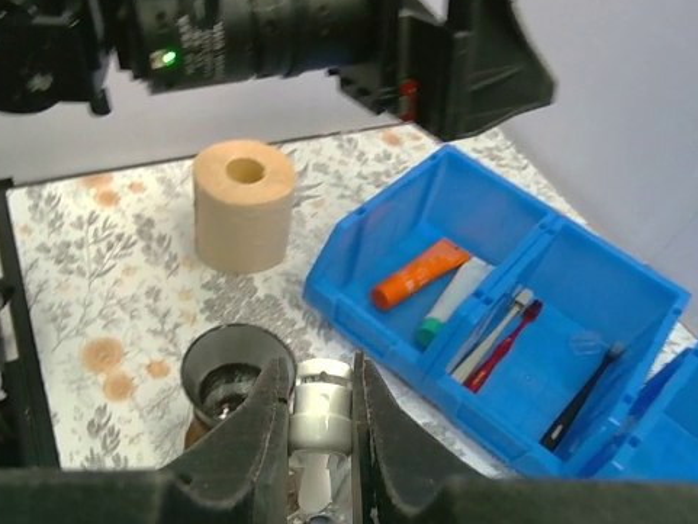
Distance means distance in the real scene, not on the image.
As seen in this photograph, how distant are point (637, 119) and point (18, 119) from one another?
0.756 meters

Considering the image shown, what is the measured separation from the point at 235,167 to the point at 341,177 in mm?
209

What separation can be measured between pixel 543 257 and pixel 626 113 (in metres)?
0.253

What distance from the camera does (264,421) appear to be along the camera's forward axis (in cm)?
9.8

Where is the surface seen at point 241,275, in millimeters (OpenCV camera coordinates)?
(-120, 15, 633)

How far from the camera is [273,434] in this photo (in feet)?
0.305

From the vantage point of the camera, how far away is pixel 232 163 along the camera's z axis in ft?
1.953

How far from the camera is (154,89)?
0.255 m

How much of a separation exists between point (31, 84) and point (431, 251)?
0.505 m

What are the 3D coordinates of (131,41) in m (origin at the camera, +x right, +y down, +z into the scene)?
(-0.092, -0.093, 0.243)

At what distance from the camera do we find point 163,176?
2.351ft

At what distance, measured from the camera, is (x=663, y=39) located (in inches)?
27.16

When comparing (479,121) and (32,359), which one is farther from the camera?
(32,359)

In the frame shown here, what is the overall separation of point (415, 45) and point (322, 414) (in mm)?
206

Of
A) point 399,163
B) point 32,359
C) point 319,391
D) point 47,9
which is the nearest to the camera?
point 319,391

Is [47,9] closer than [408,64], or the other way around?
[47,9]

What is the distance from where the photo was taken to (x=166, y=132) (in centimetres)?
77.6

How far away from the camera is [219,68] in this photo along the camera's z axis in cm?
25.4

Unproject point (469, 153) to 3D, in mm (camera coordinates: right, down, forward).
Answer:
(179, -161, 867)

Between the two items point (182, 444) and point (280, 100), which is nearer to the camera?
point (182, 444)

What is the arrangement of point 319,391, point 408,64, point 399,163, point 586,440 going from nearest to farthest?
point 319,391 < point 408,64 < point 586,440 < point 399,163

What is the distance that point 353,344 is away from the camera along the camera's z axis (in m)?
0.598

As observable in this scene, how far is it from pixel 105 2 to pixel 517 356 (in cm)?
52.2
